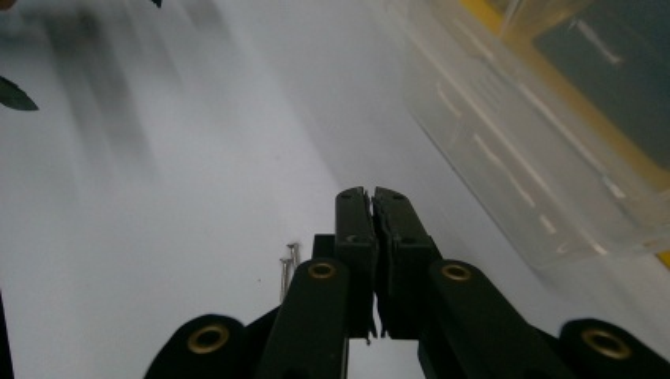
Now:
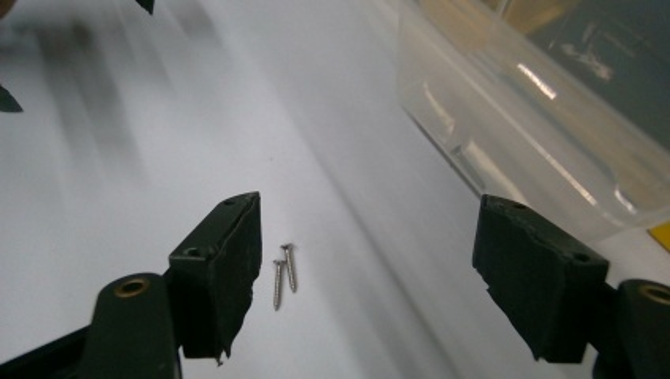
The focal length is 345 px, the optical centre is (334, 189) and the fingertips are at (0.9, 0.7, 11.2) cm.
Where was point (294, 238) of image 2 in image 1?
[300, 238]
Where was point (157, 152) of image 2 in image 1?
[167, 148]
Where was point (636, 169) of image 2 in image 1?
[632, 181]
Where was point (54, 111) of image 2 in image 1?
[65, 103]
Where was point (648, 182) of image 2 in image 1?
[644, 194]
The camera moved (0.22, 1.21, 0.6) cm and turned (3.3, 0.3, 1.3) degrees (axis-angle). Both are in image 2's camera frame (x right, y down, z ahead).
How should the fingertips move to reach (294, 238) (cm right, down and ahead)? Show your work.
Match in image 1: (300, 238)
Lens distortion: small
With the camera's turn undone = (300, 238) rotated by (-3.3, -0.3, -1.3) degrees = (299, 259)
Parallax in y = 259 - 238 = 21 px
Pixels from centre = 259 - 189 = 70 px
Depth = (focal length * move down - pixels from centre * move ahead) / parallax = (345 * 1.21 - 70 * 0.6) / 21 = (417.45 - 42) / 21 = 375.45 / 21 = 17.9 cm
Right of the camera = (x - centre x) * depth / focal length = (294 - 334) * 17.9 / 345 = -2.1 cm
Down from the camera = (y - centre y) * depth / focal length = (238 - 189) * 17.9 / 345 = 2.5 cm
Offset = (right, down, depth) - fingertips = (-2.1, 2.5, 17.9) - (0.9, 0.7, 11.2) = (-3.0, 1.8, 6.7) cm
Would the fingertips close on that exact spot? no
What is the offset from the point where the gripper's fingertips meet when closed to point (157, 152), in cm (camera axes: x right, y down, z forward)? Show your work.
Match in image 1: (167, 148)
Lens distortion: small
With the camera's turn undone = (167, 148) rotated by (-3.3, -0.3, -1.3) degrees = (165, 172)
Parallax in y = 172 - 152 = 20 px
Pixels from centre = 172 - 189 = -17 px
Depth = (focal length * move down - pixels from centre * move ahead) / parallax = (345 * 1.21 - (-17) * 0.6) / 20 = (417.45 - (-10.2)) / 20 = 427.65 / 20 = 21.4 cm
Right of the camera = (x - centre x) * depth / focal length = (157 - 334) * 21.4 / 345 = -11.0 cm
Down from the camera = (y - centre y) * depth / focal length = (152 - 189) * 21.4 / 345 = -2.3 cm
Offset = (right, down, depth) - fingertips = (-11.0, -2.3, 21.4) - (0.9, 0.7, 11.2) = (-11.9, -3.0, 10.2) cm
Would the fingertips close on that exact spot? no
